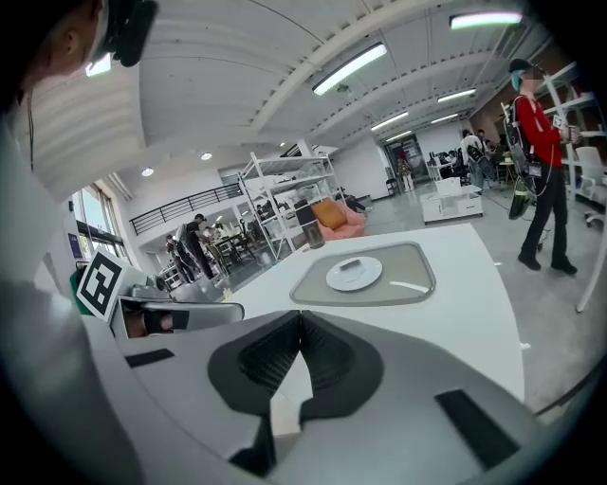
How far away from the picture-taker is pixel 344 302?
30.1cm

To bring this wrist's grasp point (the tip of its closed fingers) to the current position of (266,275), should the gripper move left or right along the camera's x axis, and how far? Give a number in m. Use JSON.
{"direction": "left", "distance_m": 0.170}

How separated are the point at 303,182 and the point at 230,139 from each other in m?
1.71

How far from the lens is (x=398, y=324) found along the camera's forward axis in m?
0.20

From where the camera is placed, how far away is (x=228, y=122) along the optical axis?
2.03m

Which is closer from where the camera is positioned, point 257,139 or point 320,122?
point 257,139

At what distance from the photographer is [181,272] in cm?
352.8

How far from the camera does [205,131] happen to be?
191.9 cm

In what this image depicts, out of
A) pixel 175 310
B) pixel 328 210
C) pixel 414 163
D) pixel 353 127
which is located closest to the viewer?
pixel 175 310

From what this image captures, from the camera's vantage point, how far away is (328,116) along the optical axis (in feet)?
10.05

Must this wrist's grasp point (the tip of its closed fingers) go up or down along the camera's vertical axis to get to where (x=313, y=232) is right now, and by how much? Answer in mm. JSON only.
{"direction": "up", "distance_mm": 89}

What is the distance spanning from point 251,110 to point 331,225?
2.55m

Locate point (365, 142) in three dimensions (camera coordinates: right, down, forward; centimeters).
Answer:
(247.2, -382.6, 474.4)

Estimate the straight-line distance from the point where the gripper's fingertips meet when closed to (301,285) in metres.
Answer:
0.35

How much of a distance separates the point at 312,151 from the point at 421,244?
4.10 m

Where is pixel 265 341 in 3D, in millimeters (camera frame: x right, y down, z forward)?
(-20, 54, 66)

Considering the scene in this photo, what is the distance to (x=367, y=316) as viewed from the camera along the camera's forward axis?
24.2 cm

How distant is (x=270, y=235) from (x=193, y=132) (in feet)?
7.83

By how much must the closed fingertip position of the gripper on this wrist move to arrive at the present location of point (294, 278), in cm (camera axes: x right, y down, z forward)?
(-2.4, 9.2, 42.2)

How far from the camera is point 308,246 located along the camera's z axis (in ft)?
2.74

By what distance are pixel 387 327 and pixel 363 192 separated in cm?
606.0

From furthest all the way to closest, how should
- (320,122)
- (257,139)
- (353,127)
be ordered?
1. (353,127)
2. (320,122)
3. (257,139)

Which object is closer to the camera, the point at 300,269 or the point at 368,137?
the point at 300,269

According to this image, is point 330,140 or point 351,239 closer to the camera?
point 351,239

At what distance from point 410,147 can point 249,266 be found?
718.4cm

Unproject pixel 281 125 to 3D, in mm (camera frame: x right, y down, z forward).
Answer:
(-505, -2680, 2821)

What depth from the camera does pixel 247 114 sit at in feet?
6.70
